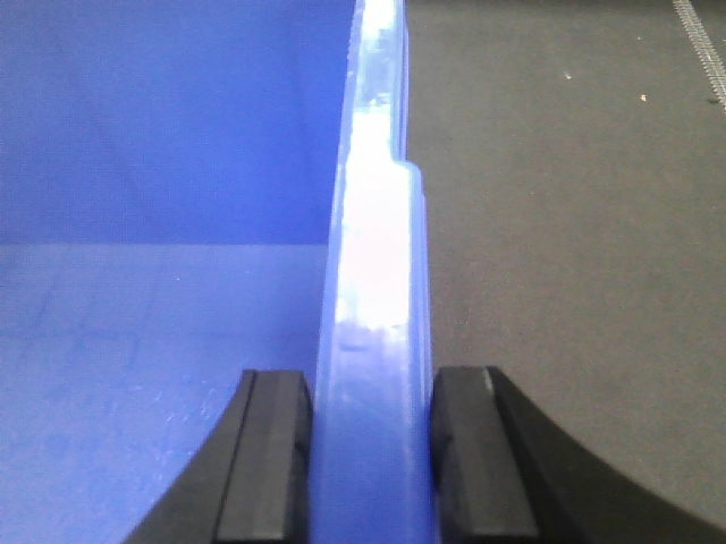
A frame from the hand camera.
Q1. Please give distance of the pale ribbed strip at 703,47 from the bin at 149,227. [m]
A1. Around 0.824 m.

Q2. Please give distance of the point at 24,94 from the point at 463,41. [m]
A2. Around 0.650 m.

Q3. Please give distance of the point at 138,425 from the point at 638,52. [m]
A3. Around 0.802 m.

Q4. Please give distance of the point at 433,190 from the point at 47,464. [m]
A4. Around 0.457 m.

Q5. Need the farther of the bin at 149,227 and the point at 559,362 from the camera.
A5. The point at 559,362, it's more distant.

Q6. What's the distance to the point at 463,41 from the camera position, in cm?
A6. I'd estimate 79.0 cm.

